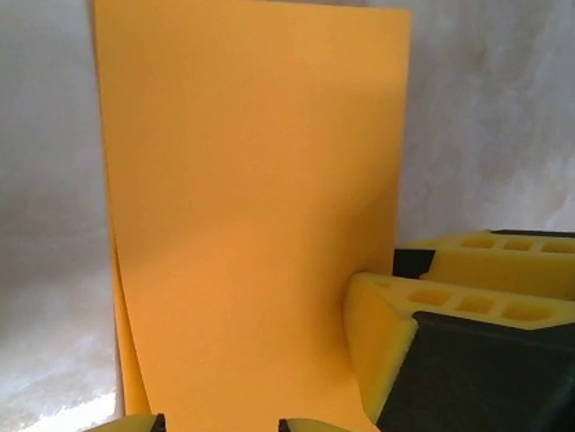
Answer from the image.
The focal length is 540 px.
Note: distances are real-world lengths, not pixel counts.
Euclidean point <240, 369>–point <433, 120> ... 4.5 inches
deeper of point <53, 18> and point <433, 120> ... Point <433, 120>
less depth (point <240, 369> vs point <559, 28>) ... Point <240, 369>
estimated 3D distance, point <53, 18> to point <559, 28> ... 9.8 inches
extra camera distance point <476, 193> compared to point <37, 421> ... 5.0 inches
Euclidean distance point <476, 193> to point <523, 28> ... 2.9 inches
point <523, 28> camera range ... 9.8 inches
